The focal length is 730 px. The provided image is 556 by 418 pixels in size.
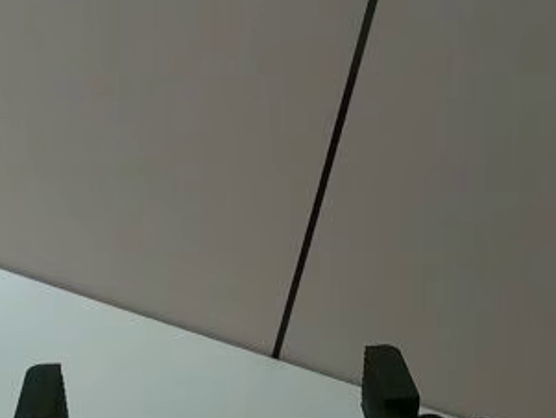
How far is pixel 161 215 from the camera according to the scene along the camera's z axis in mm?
440

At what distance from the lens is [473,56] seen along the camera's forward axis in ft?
1.149

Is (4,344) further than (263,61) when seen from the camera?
Yes

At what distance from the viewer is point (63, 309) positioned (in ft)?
1.565

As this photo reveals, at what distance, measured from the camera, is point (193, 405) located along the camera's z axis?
429mm

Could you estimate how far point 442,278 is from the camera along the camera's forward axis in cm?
41.7

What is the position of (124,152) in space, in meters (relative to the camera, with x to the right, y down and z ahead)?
(-0.091, -0.033, 0.422)

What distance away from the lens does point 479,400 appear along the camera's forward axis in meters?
0.455

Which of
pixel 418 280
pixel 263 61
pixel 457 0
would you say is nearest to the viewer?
pixel 457 0

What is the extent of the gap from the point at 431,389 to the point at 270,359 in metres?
0.098

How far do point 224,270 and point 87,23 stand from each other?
169 millimetres

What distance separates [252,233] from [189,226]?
0.129 feet

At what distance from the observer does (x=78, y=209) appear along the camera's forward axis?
1.486 feet

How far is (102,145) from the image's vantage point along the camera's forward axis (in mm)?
424

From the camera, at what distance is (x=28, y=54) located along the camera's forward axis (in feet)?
1.325

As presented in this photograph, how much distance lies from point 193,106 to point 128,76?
0.040m

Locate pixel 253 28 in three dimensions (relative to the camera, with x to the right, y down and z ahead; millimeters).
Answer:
(-13, -92, 367)

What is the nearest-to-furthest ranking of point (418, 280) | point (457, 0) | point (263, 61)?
point (457, 0), point (263, 61), point (418, 280)

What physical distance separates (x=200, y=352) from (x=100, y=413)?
79 millimetres

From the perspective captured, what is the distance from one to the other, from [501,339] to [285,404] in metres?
0.130

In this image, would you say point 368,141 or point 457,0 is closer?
point 457,0

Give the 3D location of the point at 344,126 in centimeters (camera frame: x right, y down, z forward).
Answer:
(3.4, -4.3, 38.3)

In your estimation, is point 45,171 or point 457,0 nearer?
point 457,0
